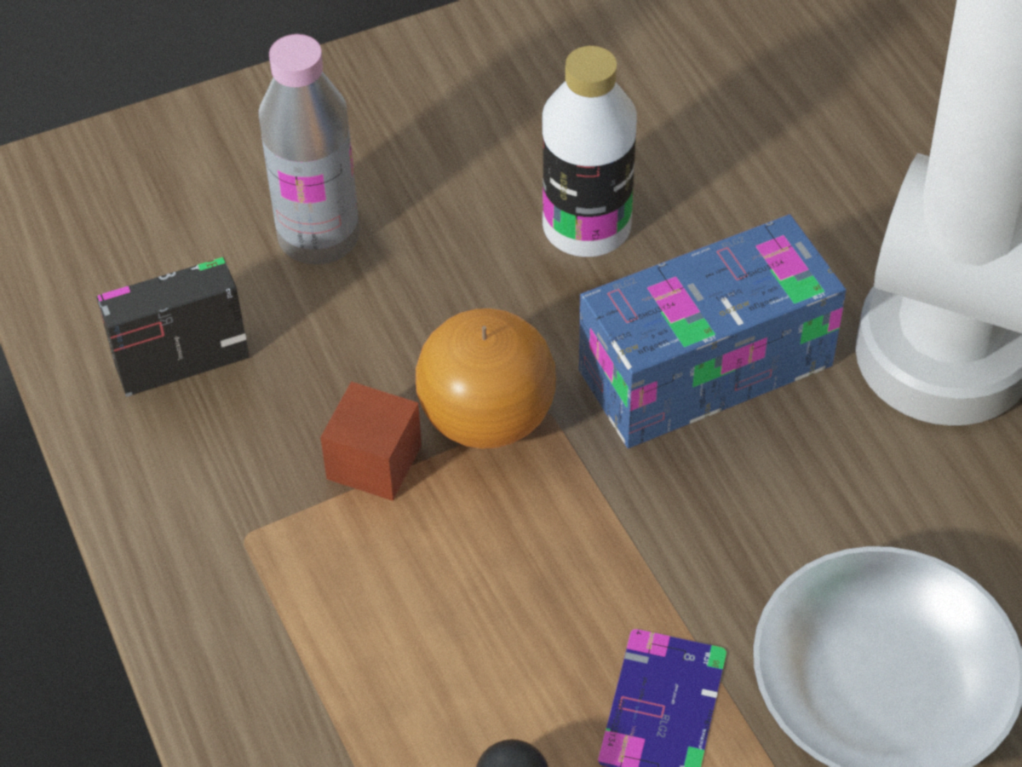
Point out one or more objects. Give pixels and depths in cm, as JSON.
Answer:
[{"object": "card", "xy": [663, 702], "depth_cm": 115.6}, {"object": "block", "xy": [371, 441], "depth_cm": 121.1}]

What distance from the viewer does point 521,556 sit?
1214 mm

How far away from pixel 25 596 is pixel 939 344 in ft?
3.282

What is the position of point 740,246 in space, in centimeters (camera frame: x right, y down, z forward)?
(13.5, -8.1, 125.3)

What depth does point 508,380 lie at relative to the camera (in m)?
1.205

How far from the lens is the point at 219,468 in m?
1.254

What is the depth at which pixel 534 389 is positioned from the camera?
3.984 ft

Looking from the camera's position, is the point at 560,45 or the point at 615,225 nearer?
the point at 615,225

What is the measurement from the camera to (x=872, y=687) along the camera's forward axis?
1.157 meters

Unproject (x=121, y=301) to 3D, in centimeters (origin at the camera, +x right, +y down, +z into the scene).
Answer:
(-22.8, -4.8, 124.2)

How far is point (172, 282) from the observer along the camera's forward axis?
125.0 cm

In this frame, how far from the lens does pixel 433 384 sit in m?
1.215

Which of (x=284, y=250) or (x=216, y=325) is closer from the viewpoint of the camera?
(x=216, y=325)

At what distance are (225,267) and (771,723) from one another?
414mm

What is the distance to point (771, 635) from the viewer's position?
3.789 ft

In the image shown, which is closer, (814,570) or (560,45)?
(814,570)

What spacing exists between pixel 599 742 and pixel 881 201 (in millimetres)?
431

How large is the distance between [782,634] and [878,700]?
62 millimetres
